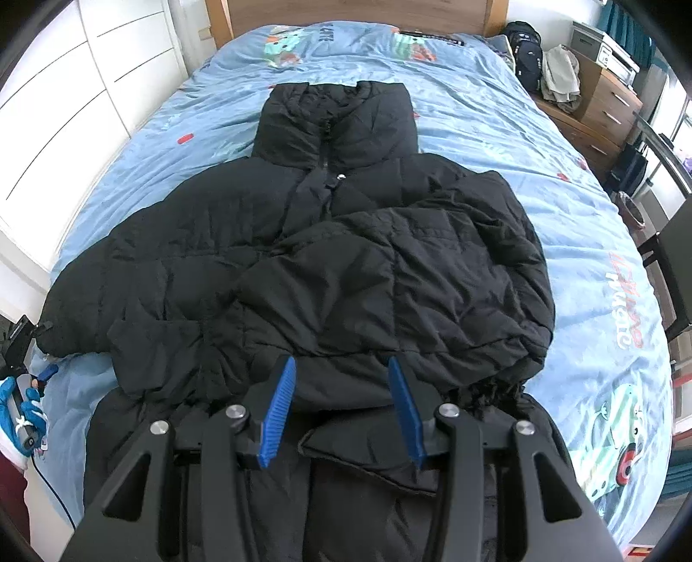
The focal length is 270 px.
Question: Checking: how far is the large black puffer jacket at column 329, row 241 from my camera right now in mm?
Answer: approximately 225 mm

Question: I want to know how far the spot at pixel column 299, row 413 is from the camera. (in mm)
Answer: approximately 195 mm

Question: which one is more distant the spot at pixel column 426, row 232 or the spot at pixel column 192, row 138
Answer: the spot at pixel column 192, row 138

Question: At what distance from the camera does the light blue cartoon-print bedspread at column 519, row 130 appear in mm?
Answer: approximately 484 mm

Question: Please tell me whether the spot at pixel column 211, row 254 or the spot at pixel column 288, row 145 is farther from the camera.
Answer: the spot at pixel column 288, row 145

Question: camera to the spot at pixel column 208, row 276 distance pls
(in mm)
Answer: approximately 278 mm

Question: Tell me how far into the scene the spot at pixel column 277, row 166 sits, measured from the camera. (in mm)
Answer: approximately 339 mm

